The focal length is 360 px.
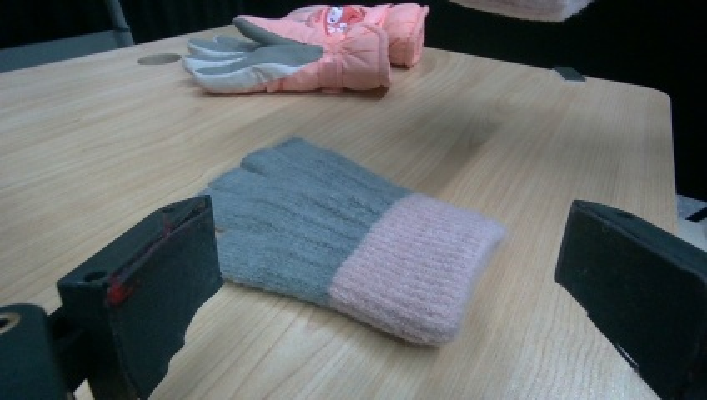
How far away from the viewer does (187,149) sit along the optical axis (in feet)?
0.857

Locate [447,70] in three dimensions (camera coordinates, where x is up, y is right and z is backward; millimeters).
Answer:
(149, 108, -416)

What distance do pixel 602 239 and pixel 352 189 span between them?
138mm

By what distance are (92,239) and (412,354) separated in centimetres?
16.8

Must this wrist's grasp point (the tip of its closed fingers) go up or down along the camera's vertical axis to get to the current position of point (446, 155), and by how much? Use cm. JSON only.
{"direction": "up", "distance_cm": 3.9}

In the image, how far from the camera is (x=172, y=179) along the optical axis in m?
0.230

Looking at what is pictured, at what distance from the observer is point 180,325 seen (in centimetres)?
7.6

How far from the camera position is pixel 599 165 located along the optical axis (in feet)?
0.827

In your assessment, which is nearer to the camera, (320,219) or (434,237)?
(434,237)

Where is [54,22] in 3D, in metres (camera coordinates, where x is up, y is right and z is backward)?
(0.619, -1.041, -1.250)

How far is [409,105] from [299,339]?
247 millimetres

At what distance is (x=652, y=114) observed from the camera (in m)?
0.327

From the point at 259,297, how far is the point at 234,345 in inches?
0.93

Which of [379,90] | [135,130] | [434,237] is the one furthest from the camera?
[379,90]

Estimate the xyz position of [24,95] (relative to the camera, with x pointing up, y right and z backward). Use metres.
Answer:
(0.099, -0.312, -0.341)

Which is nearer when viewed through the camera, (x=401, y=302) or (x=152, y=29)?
(x=401, y=302)

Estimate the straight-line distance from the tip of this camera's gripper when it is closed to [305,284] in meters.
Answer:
0.054

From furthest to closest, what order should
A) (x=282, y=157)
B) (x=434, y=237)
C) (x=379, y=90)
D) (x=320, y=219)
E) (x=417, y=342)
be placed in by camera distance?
(x=379, y=90) → (x=282, y=157) → (x=320, y=219) → (x=434, y=237) → (x=417, y=342)

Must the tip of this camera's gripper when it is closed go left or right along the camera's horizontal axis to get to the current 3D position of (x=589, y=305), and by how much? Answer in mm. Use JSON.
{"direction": "right", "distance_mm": 45}

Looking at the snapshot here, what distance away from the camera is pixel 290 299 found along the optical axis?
0.157m

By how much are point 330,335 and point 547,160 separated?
20.3 centimetres

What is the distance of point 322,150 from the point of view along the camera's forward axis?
24.1 centimetres

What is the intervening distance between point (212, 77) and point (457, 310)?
11.86 inches

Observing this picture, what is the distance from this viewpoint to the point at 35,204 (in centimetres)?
20.8

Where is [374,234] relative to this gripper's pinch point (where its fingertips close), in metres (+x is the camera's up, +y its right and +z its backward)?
(-0.008, 0.000, -0.055)

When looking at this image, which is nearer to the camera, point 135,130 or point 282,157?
point 282,157

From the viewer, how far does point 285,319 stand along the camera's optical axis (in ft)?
0.489
